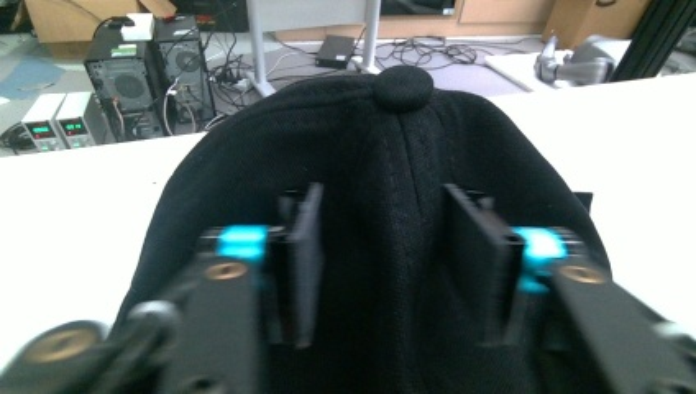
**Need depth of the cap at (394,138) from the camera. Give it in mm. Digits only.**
96

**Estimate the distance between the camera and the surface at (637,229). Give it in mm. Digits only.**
222

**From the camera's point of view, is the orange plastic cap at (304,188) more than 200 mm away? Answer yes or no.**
No orange plastic cap in view

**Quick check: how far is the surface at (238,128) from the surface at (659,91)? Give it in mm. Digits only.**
533

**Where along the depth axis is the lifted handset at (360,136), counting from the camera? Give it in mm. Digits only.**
No lifted handset in this image

